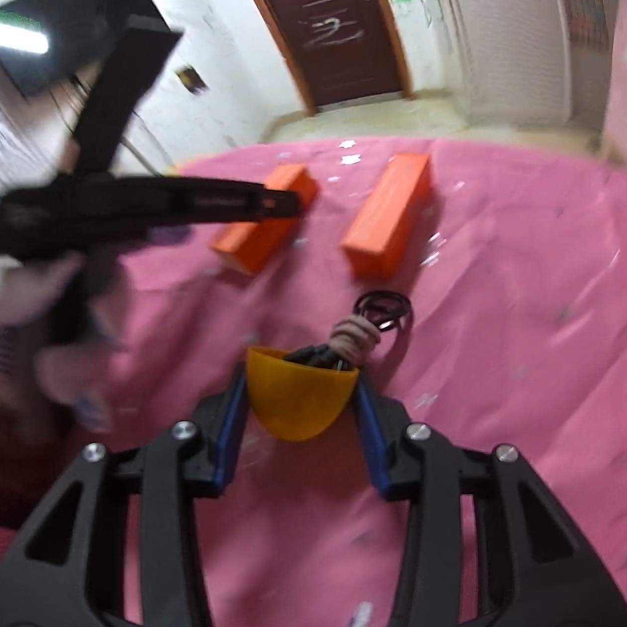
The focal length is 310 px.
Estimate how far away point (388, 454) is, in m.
0.072
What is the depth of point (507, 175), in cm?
17.0
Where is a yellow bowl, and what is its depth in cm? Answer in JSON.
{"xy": [295, 400], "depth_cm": 9.8}
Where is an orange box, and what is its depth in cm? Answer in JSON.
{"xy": [375, 240], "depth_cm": 14.9}
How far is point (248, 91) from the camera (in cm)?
188.1
